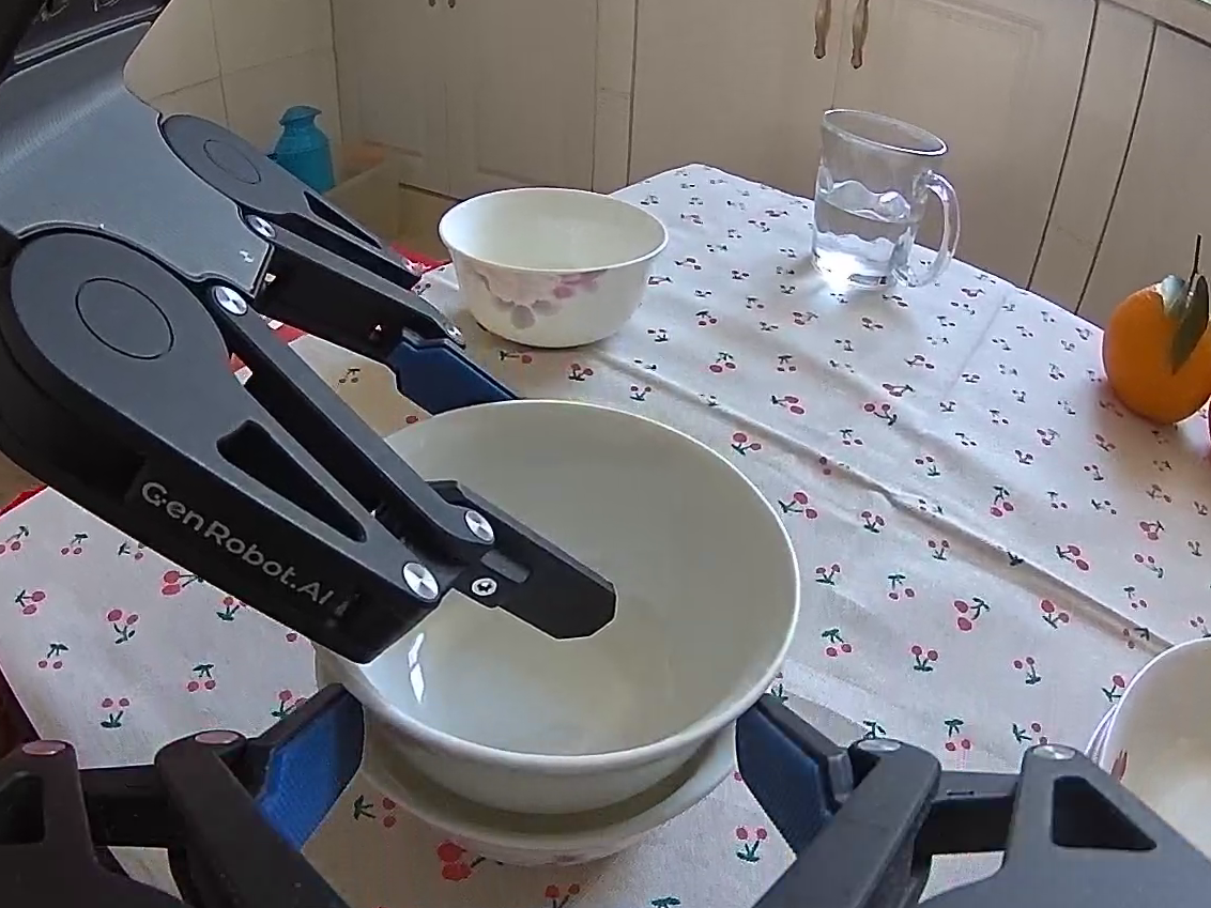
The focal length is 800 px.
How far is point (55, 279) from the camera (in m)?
0.094
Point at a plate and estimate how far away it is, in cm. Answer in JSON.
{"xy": [1199, 750], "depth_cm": 20.3}
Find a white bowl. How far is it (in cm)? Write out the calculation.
Position in the image: (587, 281)
Edges: (455, 267), (649, 267)
Apparent size = 649 − 455 = 194 px
Real size ≈ 8.8 cm
Distance from the camera = focal length × real size ÷ apparent size = 800 × 8.8 ÷ 194 = 36.3 cm
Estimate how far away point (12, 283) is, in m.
0.086
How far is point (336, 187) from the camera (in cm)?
156.9
